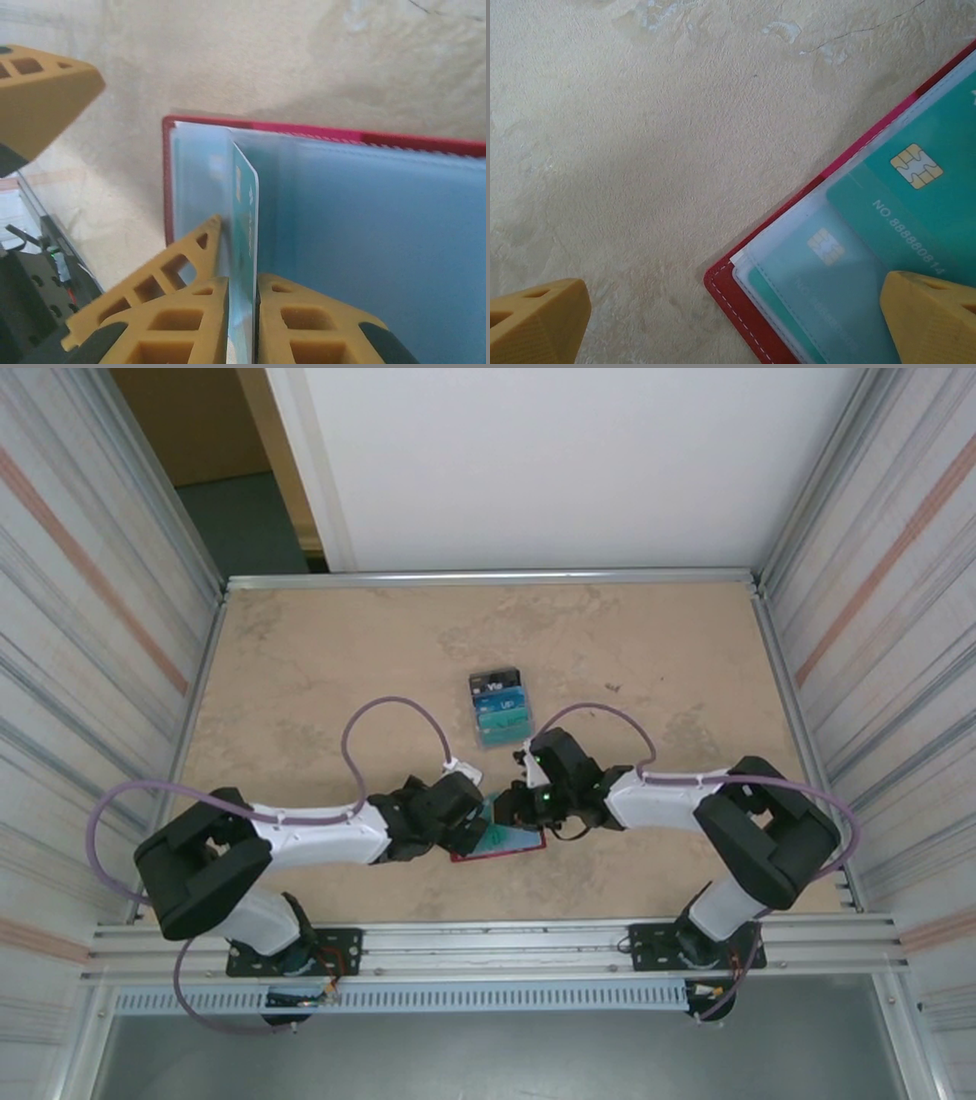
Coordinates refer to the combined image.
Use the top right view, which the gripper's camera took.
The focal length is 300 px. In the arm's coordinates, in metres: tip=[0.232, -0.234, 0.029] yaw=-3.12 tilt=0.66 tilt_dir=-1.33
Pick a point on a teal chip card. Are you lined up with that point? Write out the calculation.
Teal chip card: at (916, 196)
Spot straight below the gripper: (737, 282)
Gap right in the picture ≈ 0.058 m
Gap up in the picture ≈ 0.029 m
Picture right, in the arm's axes = (cos(yaw), sin(yaw)) = (cos(-3.12), sin(-3.12)) = (-1.000, -0.022)
Picture up, in the arm's axes = (-sin(yaw), cos(yaw)) = (0.022, -1.000)
Move = gap right * picture right + gap up * picture up = 0.058 * (-1.000, -0.022) + 0.029 * (0.022, -1.000) = (-0.057, -0.030) m
Target = tip + move = (0.232, -0.234) + (-0.057, -0.030) = (0.175, -0.264) m
Distance to move = sqrt((-0.057)^2 + (-0.030)^2) = 0.064 m
Lined up (within 0.02 m)? 0.064 >= 0.02, so no
